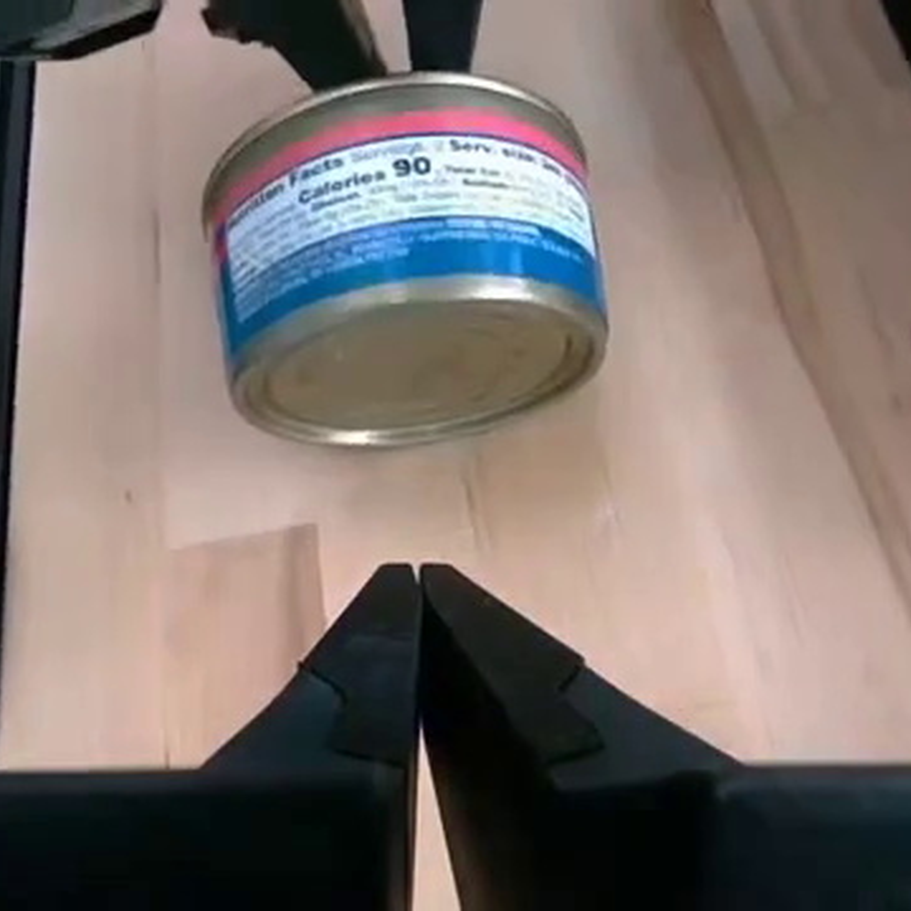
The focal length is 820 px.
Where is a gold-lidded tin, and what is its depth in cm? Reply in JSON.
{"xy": [396, 201], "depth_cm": 13.9}
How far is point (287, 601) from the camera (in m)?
0.208
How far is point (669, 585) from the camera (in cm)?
18.4
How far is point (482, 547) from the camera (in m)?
0.199
